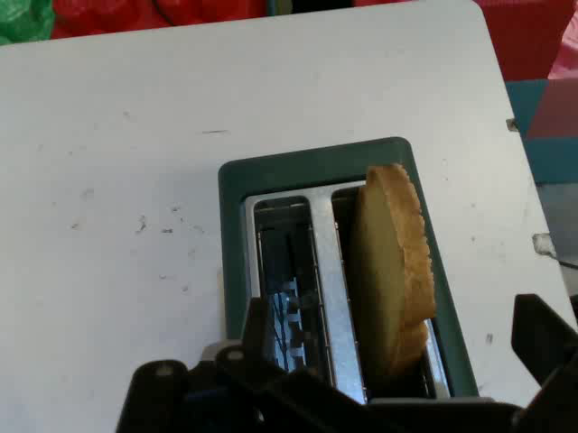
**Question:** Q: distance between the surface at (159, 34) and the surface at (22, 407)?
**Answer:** 17.2 inches

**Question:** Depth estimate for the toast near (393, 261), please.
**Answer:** 10.5 inches

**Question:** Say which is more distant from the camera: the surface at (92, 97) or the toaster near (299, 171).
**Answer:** the surface at (92, 97)

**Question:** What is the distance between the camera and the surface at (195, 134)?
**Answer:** 22.6 inches

